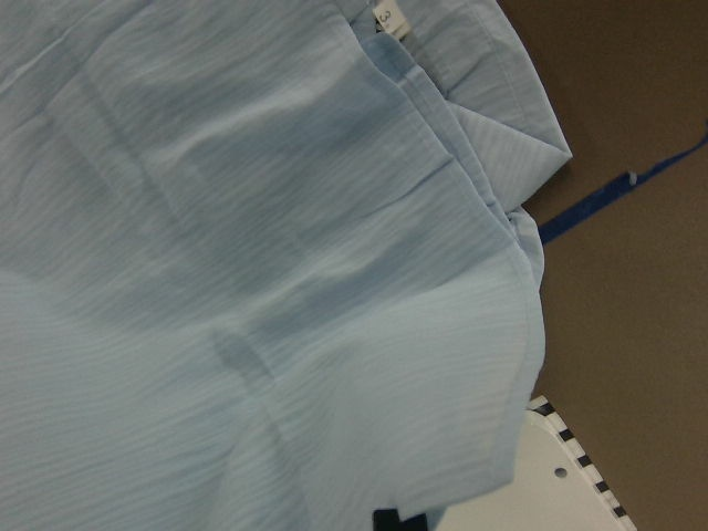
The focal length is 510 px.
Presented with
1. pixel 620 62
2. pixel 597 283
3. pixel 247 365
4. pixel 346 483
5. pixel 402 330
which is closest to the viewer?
pixel 346 483

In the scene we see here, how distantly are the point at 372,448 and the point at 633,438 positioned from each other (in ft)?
0.654

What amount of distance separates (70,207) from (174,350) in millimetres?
111

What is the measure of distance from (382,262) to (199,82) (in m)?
0.143

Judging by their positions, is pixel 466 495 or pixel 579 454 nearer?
pixel 466 495

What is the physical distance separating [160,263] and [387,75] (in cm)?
17.3

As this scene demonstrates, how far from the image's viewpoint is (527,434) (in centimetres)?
29.8

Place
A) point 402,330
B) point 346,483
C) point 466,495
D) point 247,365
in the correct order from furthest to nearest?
point 247,365, point 402,330, point 346,483, point 466,495

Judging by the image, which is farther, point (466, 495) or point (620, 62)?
point (620, 62)

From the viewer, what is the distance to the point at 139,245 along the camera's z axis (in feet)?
1.027

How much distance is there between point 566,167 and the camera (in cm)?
26.4

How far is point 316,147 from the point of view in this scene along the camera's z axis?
0.925 feet

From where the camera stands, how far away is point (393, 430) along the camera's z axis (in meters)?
0.161

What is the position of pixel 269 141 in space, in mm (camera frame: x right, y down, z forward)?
(-48, -68, 285)

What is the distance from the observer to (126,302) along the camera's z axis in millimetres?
320

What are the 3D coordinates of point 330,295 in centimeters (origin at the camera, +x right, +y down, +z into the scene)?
(-1.4, 1.8, 28.6)

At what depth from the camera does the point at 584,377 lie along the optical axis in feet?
0.937

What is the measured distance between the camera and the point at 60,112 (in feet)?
0.998

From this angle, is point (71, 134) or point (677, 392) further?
point (71, 134)

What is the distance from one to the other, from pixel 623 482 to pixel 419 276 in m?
0.171

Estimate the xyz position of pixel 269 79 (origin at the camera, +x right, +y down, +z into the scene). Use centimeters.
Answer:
(-4.7, -10.0, 27.8)

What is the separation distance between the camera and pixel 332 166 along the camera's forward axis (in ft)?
0.928

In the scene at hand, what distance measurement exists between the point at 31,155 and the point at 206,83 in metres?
0.124
